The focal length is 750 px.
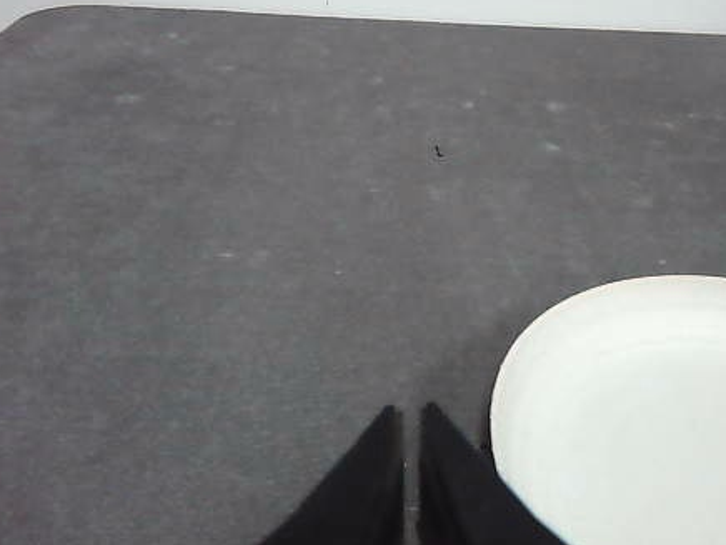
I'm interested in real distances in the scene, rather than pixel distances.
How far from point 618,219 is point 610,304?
11.6cm

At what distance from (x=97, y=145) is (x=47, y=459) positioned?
0.250 m

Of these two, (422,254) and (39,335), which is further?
(422,254)

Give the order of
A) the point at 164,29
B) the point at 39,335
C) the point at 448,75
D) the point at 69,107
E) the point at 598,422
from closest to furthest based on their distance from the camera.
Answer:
the point at 598,422, the point at 39,335, the point at 69,107, the point at 448,75, the point at 164,29

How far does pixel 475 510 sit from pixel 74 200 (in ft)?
1.219

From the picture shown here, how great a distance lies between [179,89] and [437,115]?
0.186m

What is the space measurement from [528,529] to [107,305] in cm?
28.7

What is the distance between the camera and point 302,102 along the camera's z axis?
1.755 ft

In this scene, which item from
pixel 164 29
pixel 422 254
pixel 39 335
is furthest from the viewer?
pixel 164 29

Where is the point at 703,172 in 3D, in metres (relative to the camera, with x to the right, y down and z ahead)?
(0.215, -0.063, 0.464)

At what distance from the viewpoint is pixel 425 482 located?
107 mm

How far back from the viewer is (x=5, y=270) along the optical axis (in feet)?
1.186

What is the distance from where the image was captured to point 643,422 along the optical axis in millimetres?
285

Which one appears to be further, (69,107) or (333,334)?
(69,107)

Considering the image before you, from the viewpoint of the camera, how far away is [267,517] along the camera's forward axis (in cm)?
25.1

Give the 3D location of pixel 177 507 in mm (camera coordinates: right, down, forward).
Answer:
(-60, 76, 254)

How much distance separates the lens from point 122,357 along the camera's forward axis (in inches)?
12.32

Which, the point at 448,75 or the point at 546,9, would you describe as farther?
the point at 546,9

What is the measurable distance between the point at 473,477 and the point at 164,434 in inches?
8.03

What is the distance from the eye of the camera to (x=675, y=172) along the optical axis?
46.2 centimetres

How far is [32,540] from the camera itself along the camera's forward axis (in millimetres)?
244

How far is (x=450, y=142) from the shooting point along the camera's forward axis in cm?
49.0

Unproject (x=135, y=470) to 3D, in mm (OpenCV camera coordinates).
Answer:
(-77, 67, 266)
